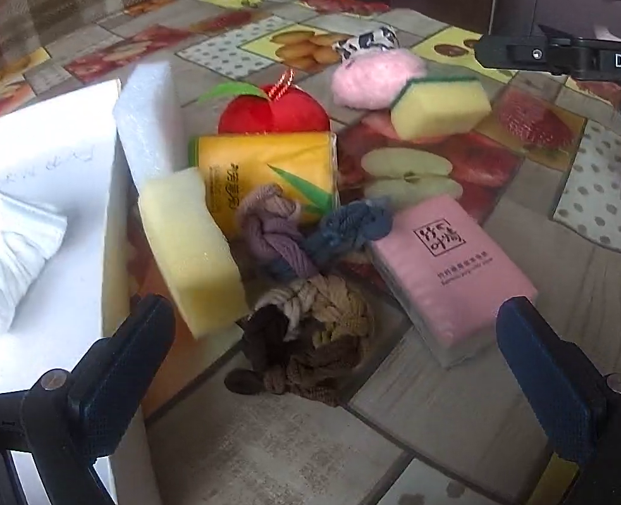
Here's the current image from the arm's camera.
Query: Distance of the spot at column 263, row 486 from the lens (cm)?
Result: approximately 12.7cm
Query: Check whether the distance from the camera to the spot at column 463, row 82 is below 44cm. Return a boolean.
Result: true
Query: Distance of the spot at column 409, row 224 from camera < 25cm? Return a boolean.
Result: true
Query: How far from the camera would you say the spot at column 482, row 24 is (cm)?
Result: approximately 49.9cm
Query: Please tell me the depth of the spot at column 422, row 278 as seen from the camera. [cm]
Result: approximately 15.4cm
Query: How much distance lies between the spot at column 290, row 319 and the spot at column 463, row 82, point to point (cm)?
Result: approximately 19.3cm
